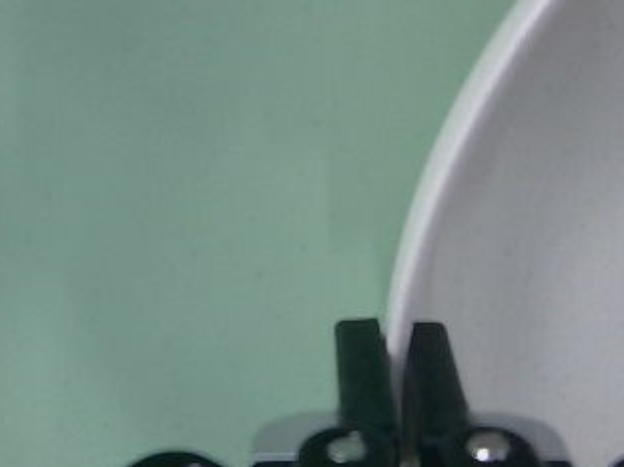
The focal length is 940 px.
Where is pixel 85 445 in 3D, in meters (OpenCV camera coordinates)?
(-0.042, 0.039, 0.178)

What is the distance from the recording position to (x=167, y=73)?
15.8 cm

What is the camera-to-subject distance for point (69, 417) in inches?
6.89

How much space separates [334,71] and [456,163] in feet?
0.110

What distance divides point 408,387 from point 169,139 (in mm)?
59

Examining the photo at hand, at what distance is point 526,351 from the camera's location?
0.189 meters

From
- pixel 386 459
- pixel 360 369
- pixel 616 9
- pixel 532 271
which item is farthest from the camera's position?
pixel 532 271

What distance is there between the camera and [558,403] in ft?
0.650

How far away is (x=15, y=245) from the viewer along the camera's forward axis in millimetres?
161

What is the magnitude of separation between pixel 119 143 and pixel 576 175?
0.084 m

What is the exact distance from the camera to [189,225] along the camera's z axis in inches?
6.63

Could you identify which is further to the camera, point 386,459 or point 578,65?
point 578,65

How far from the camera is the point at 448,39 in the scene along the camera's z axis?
17.2cm

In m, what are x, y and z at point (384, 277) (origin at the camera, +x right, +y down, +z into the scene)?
(0.014, 0.009, 0.185)

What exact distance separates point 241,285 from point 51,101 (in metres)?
0.048

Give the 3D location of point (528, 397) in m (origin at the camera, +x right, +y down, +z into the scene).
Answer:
(0.044, 0.033, 0.194)

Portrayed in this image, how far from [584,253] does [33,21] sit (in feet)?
0.367

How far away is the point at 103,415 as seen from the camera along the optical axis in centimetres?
17.7

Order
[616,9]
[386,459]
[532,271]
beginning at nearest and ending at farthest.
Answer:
[386,459]
[616,9]
[532,271]

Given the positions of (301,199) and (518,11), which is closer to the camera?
(518,11)

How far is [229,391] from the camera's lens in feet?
0.601

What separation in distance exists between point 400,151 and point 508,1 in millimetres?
35

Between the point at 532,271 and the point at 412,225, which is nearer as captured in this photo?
the point at 412,225
